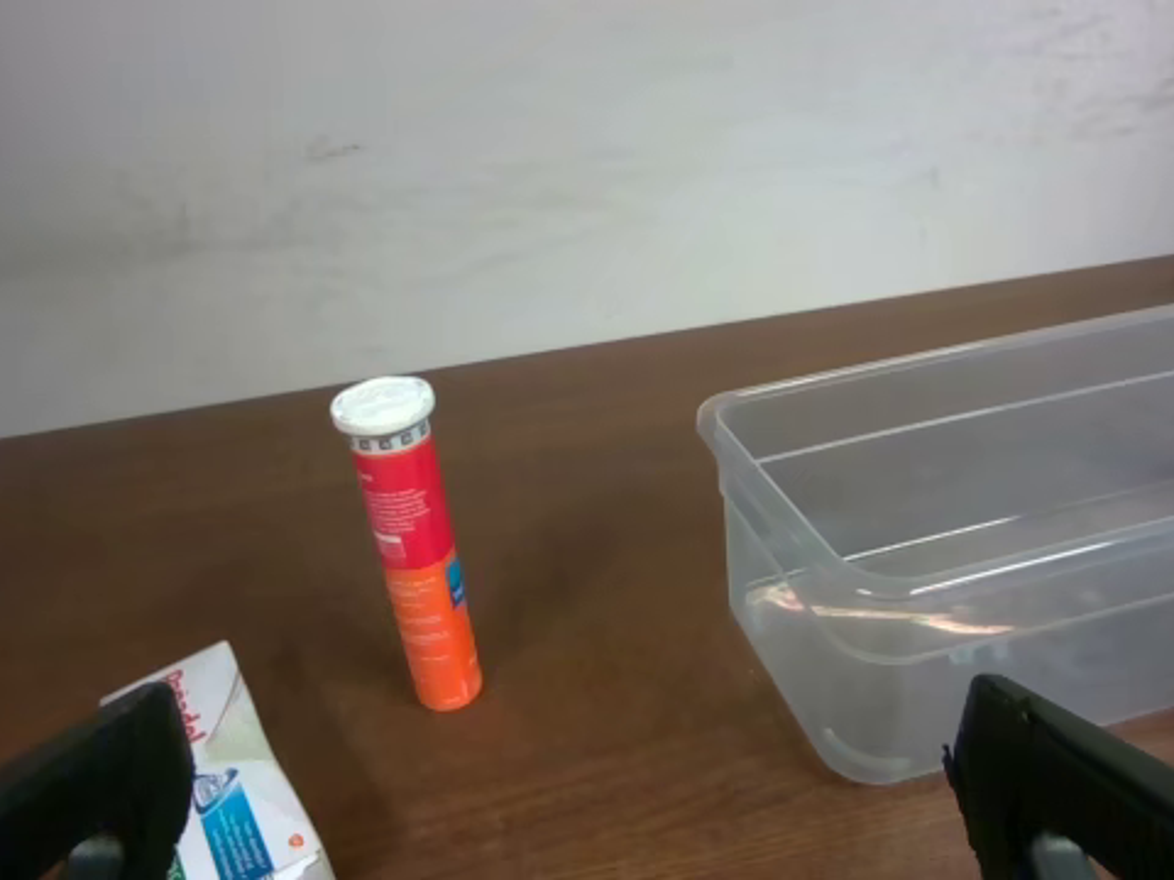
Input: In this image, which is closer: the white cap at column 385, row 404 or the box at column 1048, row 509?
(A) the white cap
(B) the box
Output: A
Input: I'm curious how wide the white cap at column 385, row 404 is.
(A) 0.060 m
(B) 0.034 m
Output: B
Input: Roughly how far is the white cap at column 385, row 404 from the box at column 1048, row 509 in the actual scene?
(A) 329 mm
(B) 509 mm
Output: A
